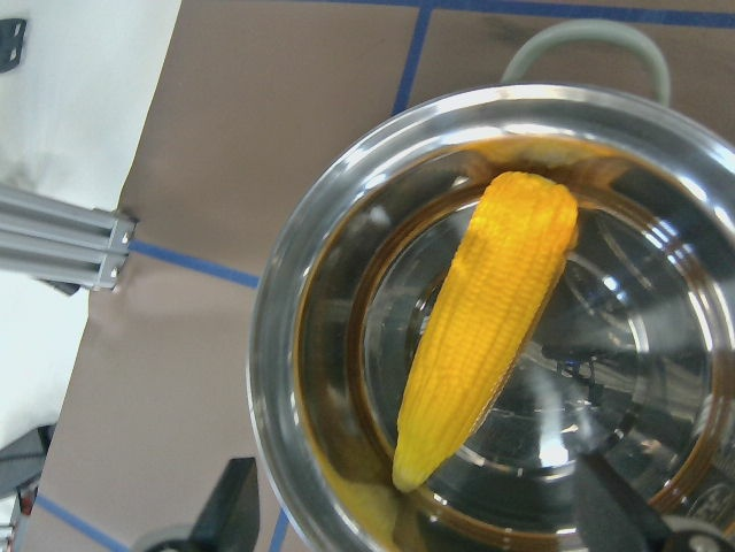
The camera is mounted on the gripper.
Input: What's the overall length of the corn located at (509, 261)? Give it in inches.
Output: 6.9 in, roughly.
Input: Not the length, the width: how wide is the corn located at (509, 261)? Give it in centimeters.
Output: Something like 4.7 cm.
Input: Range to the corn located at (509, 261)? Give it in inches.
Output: The corn located at (509, 261) sits about 10.1 in away.
